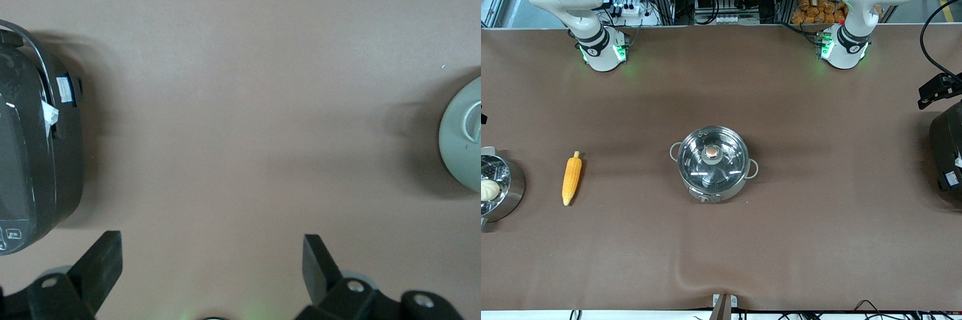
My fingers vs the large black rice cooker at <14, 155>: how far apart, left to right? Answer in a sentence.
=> To line the gripper up with the large black rice cooker at <14, 155>, it needs to move 319 millimetres left.
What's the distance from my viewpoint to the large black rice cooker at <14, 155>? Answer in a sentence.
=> The distance from the camera to the large black rice cooker at <14, 155> comes out to 461 millimetres.
